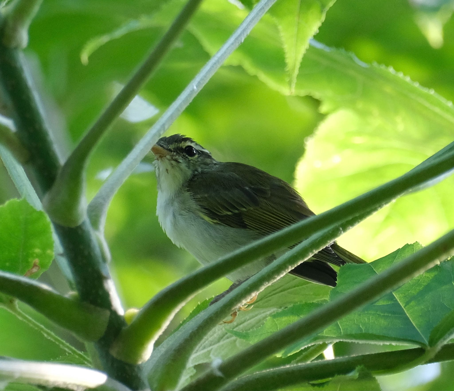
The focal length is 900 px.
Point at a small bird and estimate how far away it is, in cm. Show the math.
Position in the image: (231, 208)
Endpoints: (155, 167), (363, 261)
Apparent size = sqrt((363 - 155)**2 + (261 - 167)**2) = 228 px
Physical size ~ 9.3 cm
Distance from the camera = focal length * physical size / apparent size = 900 * 9.3 / 228 = 36.7 cm
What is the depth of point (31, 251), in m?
0.184
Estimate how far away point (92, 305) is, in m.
0.182
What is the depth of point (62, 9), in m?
0.345
